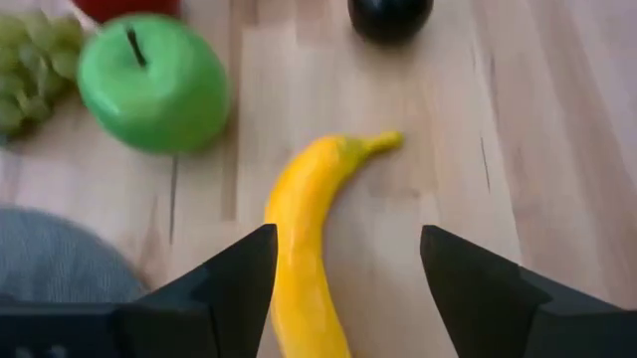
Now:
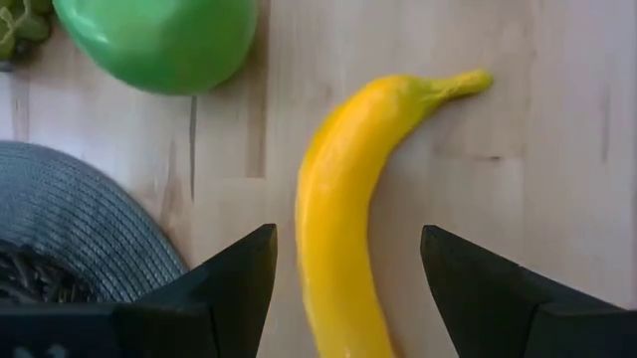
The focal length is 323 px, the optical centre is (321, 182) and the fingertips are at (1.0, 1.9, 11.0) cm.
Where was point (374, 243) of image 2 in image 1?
[328, 267]
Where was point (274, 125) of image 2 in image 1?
[244, 176]
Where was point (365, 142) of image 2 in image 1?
[316, 181]
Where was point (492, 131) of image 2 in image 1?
[409, 175]
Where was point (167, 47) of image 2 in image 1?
[164, 115]
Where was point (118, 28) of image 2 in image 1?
[128, 103]
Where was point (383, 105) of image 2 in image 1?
[329, 155]
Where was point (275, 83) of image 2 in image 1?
[245, 143]
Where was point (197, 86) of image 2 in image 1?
[184, 145]
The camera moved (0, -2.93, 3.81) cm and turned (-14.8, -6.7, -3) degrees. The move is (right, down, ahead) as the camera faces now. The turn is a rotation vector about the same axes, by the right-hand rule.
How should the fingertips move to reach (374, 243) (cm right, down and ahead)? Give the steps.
Match in image 1: (328, 267)
Lens distortion: small
With the camera's turn undone = (328, 267) rotated by (14.8, 6.7, 3) degrees = (363, 183)
Parallax in y = 183 - 243 = -60 px
Pixels from centre = 183 - 182 = 1 px
Depth = (focal length * move down - pixels from centre * move ahead) / parallax = (323 * (-2.93) - 1 * 3.81) / (-60) = (-946.39 - 3.81) / (-60) = -950.2 / (-60) = 15.8 cm
Right of the camera = (x - centre x) * depth / focal length = (374 - 321) * 15.8 / 323 = 2.6 cm
Down from the camera = (y - centre y) * depth / focal length = (243 - 182) * 15.8 / 323 = 3.0 cm
Offset = (right, down, depth) - fingertips = (2.6, 3.0, 15.8) - (1.0, 1.9, 11.0) = (1.6, 1.1, 4.8) cm
Is that point where the fingertips would close? no
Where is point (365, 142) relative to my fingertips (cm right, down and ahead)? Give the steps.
Match in image 1: (316, 181)
Lens distortion: small
With the camera's turn undone = (316, 181) rotated by (14.8, 6.7, 3) degrees = (357, 96)
Parallax in y = 96 - 142 = -46 px
Pixels from centre = 96 - 182 = -86 px
Depth = (focal length * move down - pixels from centre * move ahead) / parallax = (323 * (-2.93) - (-86) * 3.81) / (-46) = (-946.39 - (-327.66)) / (-46) = -618.73 / (-46) = 13.5 cm
Right of the camera = (x - centre x) * depth / focal length = (365 - 321) * 13.5 / 323 = 1.8 cm
Down from the camera = (y - centre y) * depth / focal length = (142 - 182) * 13.5 / 323 = -1.7 cm
Offset = (right, down, depth) - fingertips = (1.8, -1.7, 13.5) - (1.0, 1.9, 11.0) = (0.8, -3.6, 2.5) cm
Is that point where the fingertips would close? no
